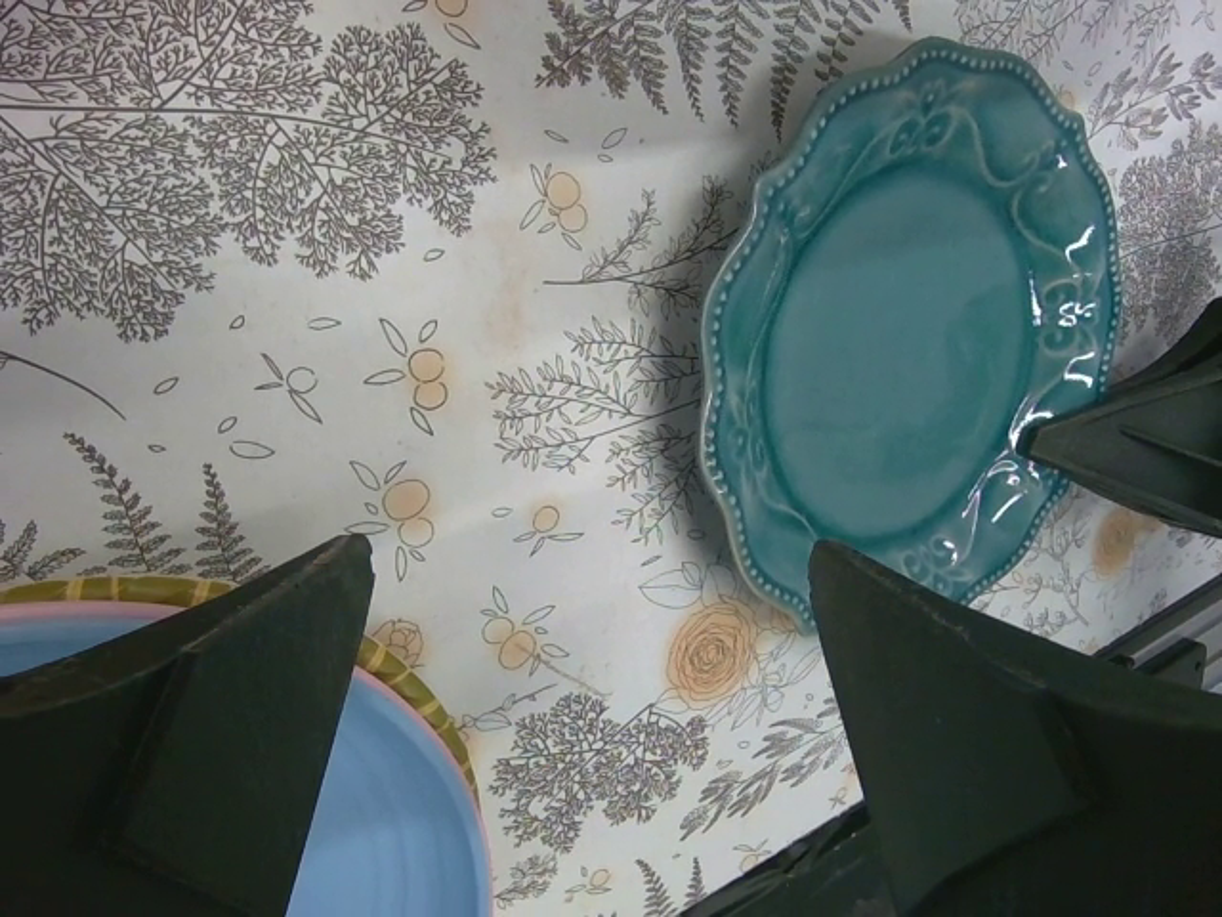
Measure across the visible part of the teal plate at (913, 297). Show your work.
Real size ~ 19.8 cm
Edge pixels: (799, 622), (1012, 59)
Size in pixels = sqrt((1012 - 799)**2 + (622 - 59)**2) = 602 px
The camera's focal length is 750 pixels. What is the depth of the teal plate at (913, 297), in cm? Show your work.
Depth = focal length * real size / size in pixels = 750 * 19.8 / 602 = 24.7 cm
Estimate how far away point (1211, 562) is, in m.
0.451
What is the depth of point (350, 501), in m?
0.196
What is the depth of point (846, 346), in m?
0.257
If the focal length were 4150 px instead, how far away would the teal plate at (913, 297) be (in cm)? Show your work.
Depth = focal length * real size / size in pixels = 4150 * 19.8 / 602 = 136.5 cm
